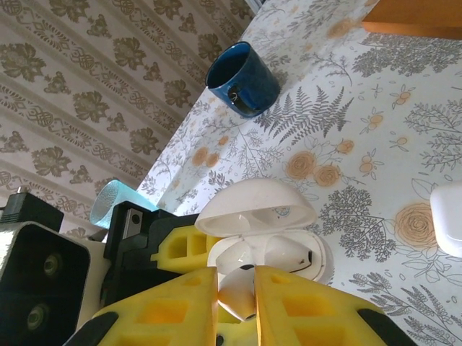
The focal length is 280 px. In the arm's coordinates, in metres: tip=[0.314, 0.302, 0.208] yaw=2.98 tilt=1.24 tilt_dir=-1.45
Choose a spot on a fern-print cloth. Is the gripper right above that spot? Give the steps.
Fern-print cloth: pixel (362, 130)
Spot straight below the gripper: (236, 280)
Error right in the image ≈ 0.040 m
Error up in the image ≈ 0.209 m
Image right, in the arm's axes = (cos(yaw), sin(yaw)) = (cos(2.98), sin(2.98)) = (-0.987, 0.161)
Image up, in the arm's axes = (-sin(yaw), cos(yaw)) = (-0.161, -0.987)
Move = error right × image right + error up × image up = 0.040 × (-0.987, 0.161) + 0.209 × (-0.161, -0.987) = (-0.073, -0.200) m
Target = tip + move = (0.314, 0.302) + (-0.073, -0.200) = (0.241, 0.102) m
Distance to move = √((-0.073)² + (-0.200)²) = 0.213 m
Lined up (within 0.02 m)? 0.213 ≥ 0.02, so no
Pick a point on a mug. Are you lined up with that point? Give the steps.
Mug: pixel (240, 78)
Spot straight below the gripper: (236, 280)
Error right in the image ≈ -0.067 m
Error up in the image ≈ 0.322 m
Image right, in the arm's axes = (cos(yaw), sin(yaw)) = (cos(2.98), sin(2.98)) = (-0.987, 0.161)
Image up, in the arm's axes = (-sin(yaw), cos(yaw)) = (-0.161, -0.987)
Move = error right × image right + error up × image up = -0.067 × (-0.987, 0.161) + 0.322 × (-0.161, -0.987) = (0.014, -0.329) m
Target = tip + move = (0.314, 0.302) + (0.014, -0.329) = (0.328, -0.027) m
Distance to move = √(0.014² + (-0.329)²) = 0.329 m
Lined up (within 0.02 m)? 0.329 ≥ 0.02, so no
